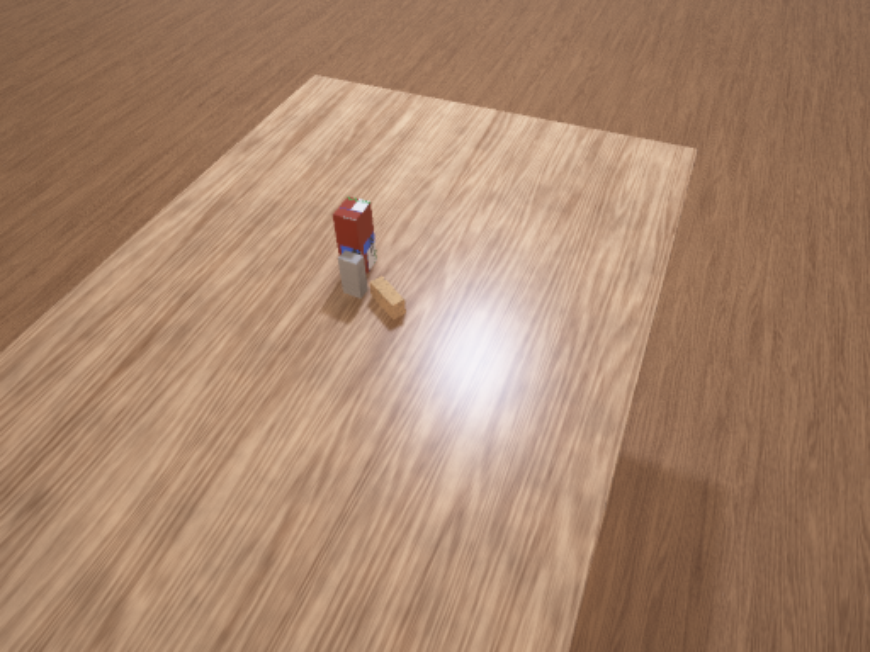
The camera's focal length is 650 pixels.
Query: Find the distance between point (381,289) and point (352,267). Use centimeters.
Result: 4.7
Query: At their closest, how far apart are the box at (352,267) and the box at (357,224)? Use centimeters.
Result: 1.5
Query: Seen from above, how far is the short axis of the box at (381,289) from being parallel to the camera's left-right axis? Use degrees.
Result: 35
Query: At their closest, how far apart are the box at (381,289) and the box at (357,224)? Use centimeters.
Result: 3.4
